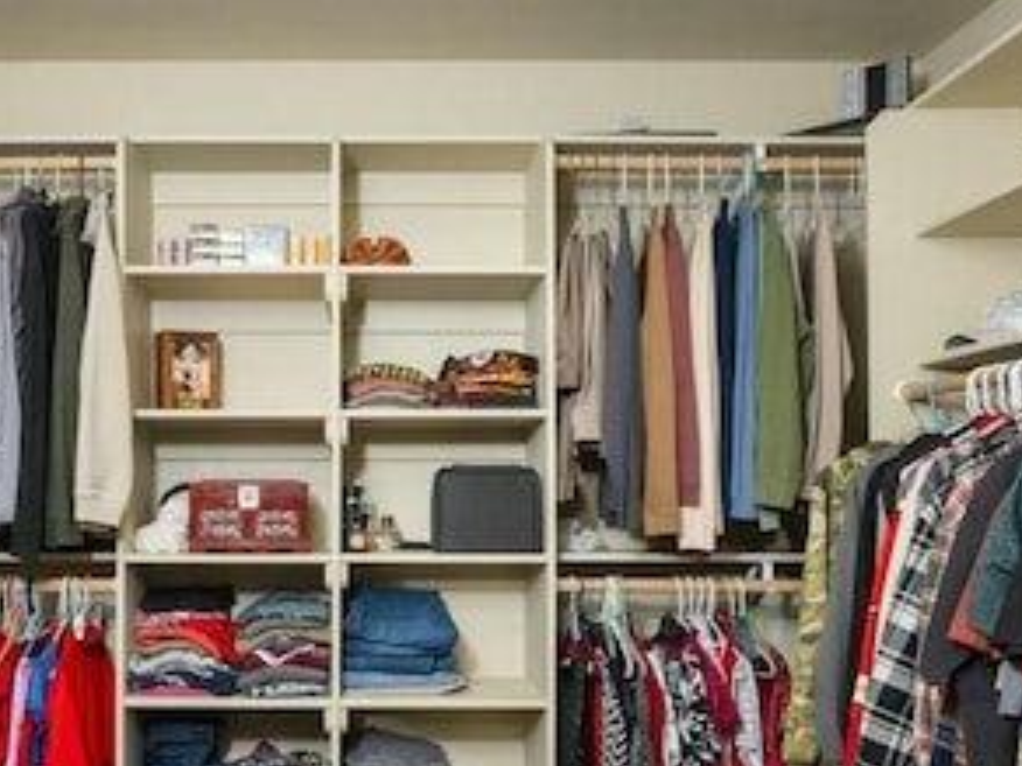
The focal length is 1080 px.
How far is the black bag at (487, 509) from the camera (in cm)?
268.4
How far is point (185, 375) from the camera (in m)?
2.836
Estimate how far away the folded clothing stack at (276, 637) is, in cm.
269.1
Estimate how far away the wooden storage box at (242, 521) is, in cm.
266.2
